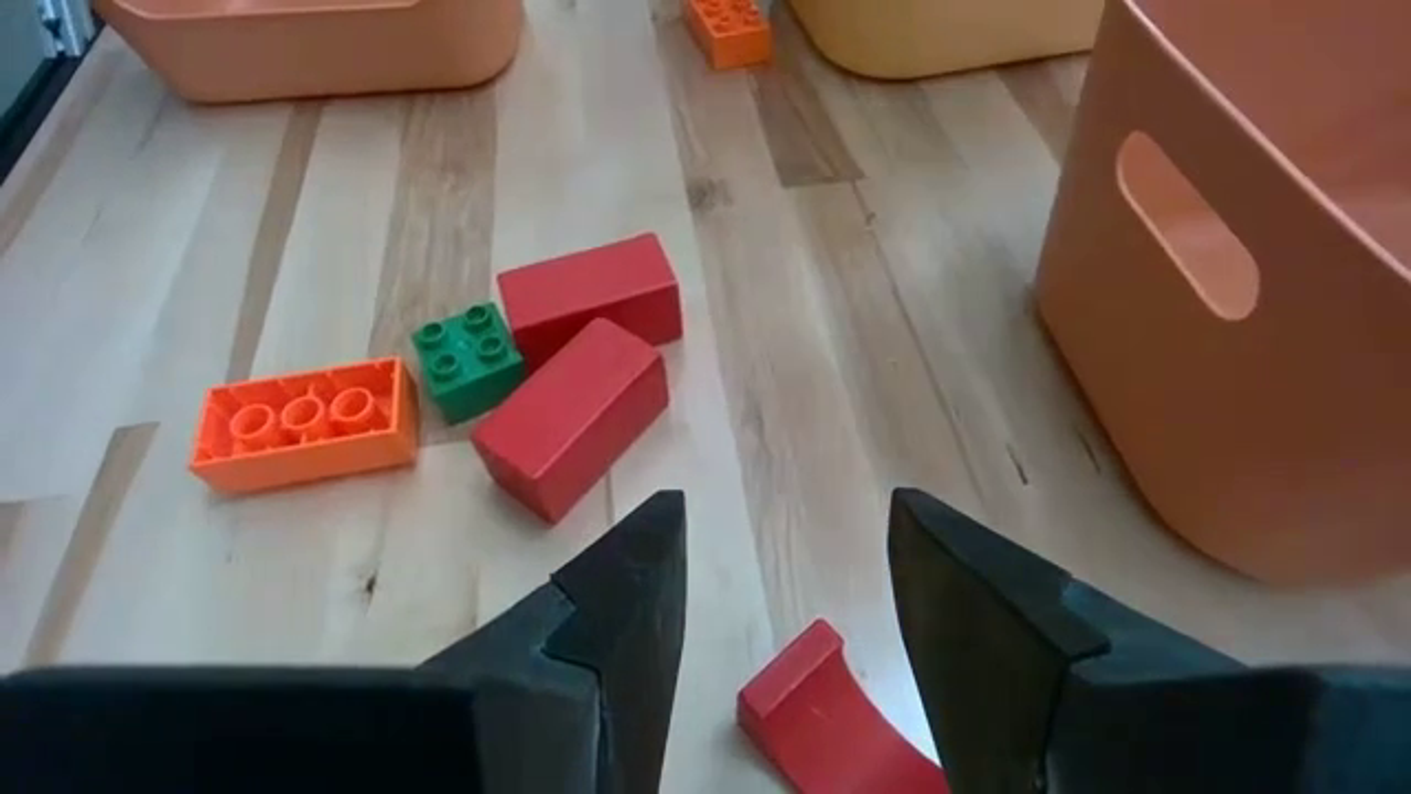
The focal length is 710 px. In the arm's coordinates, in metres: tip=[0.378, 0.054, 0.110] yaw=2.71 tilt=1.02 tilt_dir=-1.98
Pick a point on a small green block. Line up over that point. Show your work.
Small green block: at (472, 362)
Where the gripper would land: (768, 687)
Gap right in the image ≈ -0.098 m
Gap up in the image ≈ 0.110 m
Image right, in the arm's axes = (cos(yaw), sin(yaw)) = (cos(2.71), sin(2.71)) = (-0.908, 0.418)
Image up, in the arm's axes = (-sin(yaw), cos(yaw)) = (-0.418, -0.908)
Move = gap right · image right + gap up · image up = -0.098 · (-0.908, 0.418) + 0.110 · (-0.418, -0.908) = (0.043, -0.141) m
Goal = tip + move = (0.378, 0.054) + (0.043, -0.141) = (0.421, -0.087) m
Distance to move = √(0.043² + (-0.141)²) = 0.147 m
Lined up before moving (within 0.02 m)? 0.147 ≥ 0.02, so no
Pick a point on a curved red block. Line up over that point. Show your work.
Curved red block: at (816, 726)
Where the gripper would land: (768, 687)
Gap right in the image ≈ 0.012 m
Gap up in the image ≈ -0.005 m
Image right, in the arm's axes = (cos(yaw), sin(yaw)) = (cos(2.71), sin(2.71)) = (-0.908, 0.418)
Image up, in the arm's axes = (-sin(yaw), cos(yaw)) = (-0.418, -0.908)
Move = gap right · image right + gap up · image up = 0.012 · (-0.908, 0.418) + (-0.005) · (-0.418, -0.908) = (-0.009, 0.010) m
Goal = tip + move = (0.378, 0.054) + (-0.009, 0.010) = (0.369, 0.064) m
Distance to move = √((-0.009)² + 0.010²) = 0.013 m
Lined up before moving (within 0.02 m)? 0.013 < 0.02, so yes
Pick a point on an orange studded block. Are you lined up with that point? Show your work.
Orange studded block: at (305, 426)
Where the gripper would land: (768, 687)
Gap right in the image ≈ -0.145 m
Gap up in the image ≈ 0.081 m
Image right, in the arm's axes = (cos(yaw), sin(yaw)) = (cos(2.71), sin(2.71)) = (-0.908, 0.418)
Image up, in the arm's axes = (-sin(yaw), cos(yaw)) = (-0.418, -0.908)
Move = gap right · image right + gap up · image up = -0.145 · (-0.908, 0.418) + 0.081 · (-0.418, -0.908) = (0.098, -0.134) m
Goal = tip + move = (0.378, 0.054) + (0.098, -0.134) = (0.476, -0.080) m
Distance to move = √(0.098² + (-0.134)²) = 0.166 m
Lined up (within 0.02 m)? 0.166 ≥ 0.02, so no
